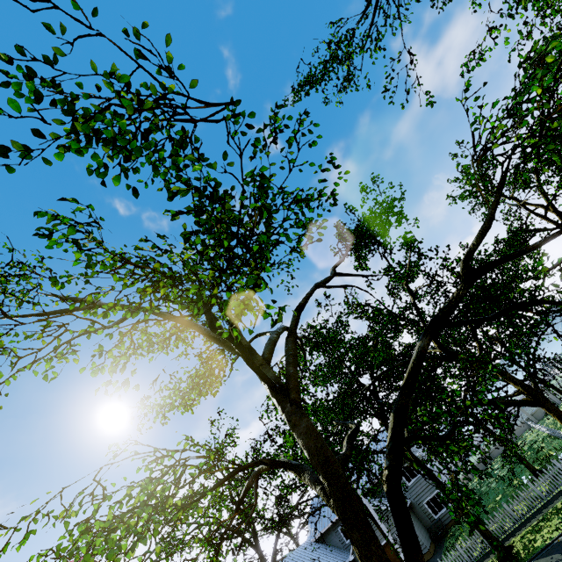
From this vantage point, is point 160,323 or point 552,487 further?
point 552,487

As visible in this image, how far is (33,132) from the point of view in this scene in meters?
2.59

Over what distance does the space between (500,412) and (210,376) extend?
36.3 feet

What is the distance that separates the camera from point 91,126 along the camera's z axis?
3.74 meters

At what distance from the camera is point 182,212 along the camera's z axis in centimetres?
309

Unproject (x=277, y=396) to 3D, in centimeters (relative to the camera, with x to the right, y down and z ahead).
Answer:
(-7, 209, 509)

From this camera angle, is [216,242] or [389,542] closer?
[216,242]

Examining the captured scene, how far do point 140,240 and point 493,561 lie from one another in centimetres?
2428

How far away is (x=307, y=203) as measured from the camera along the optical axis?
16.3 feet

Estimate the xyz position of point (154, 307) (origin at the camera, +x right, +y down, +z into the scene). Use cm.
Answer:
(-214, 45, 474)

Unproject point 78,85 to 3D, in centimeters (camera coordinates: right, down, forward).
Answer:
(-229, -221, 317)

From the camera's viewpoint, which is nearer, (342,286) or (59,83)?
(59,83)

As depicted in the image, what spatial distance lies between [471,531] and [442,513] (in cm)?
2755

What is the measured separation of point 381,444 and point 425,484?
234 inches

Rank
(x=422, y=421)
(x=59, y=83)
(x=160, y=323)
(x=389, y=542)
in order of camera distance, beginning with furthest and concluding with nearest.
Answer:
1. (x=389, y=542)
2. (x=160, y=323)
3. (x=422, y=421)
4. (x=59, y=83)

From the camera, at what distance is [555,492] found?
16.5 m

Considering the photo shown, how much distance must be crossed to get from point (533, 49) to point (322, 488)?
22.4 feet

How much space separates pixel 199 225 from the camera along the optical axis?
13.1 ft

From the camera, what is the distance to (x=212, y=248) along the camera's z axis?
4000 millimetres

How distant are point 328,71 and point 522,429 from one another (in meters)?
43.7

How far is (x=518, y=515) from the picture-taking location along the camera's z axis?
17.5 metres

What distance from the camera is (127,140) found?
94.3 inches

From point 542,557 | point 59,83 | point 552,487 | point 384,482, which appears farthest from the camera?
point 552,487
